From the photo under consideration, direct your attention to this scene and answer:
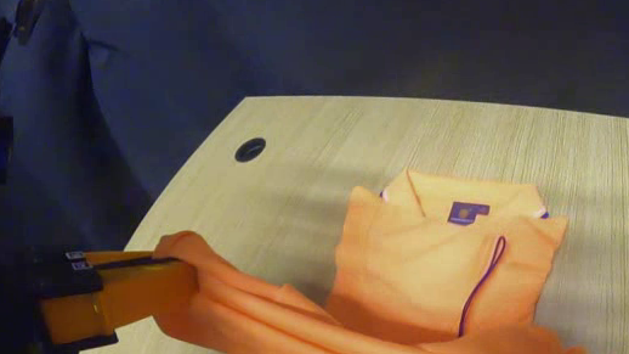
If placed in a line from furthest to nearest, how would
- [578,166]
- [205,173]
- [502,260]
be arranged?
1. [205,173]
2. [578,166]
3. [502,260]

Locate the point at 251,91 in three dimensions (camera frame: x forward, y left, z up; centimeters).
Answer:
(77.9, 13.9, 18.8)

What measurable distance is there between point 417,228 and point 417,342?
0.451 feet

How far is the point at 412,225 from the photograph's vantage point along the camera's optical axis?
1.308 feet

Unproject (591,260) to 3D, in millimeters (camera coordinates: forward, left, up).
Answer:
(287, -251, -90)

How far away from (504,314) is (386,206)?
190 millimetres

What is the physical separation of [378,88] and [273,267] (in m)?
0.339

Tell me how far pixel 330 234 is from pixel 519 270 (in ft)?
0.700

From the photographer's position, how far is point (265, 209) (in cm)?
52.4

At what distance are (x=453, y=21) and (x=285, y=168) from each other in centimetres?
31.7

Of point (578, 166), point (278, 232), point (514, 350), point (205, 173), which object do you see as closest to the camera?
point (514, 350)

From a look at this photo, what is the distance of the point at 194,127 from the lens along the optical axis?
0.756m

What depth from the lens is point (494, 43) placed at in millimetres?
412

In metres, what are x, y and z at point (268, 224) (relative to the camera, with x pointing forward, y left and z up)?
(0.501, 0.061, -0.065)

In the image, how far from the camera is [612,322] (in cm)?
23.6

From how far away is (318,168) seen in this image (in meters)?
0.543

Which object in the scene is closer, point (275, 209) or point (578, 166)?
point (578, 166)

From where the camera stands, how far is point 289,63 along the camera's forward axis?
64.5 centimetres

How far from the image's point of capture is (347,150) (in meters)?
0.550

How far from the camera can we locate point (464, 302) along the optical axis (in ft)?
1.026

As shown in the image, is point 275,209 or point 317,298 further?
point 275,209

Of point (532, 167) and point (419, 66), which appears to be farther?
point (419, 66)

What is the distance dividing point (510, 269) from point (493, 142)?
21.0 cm
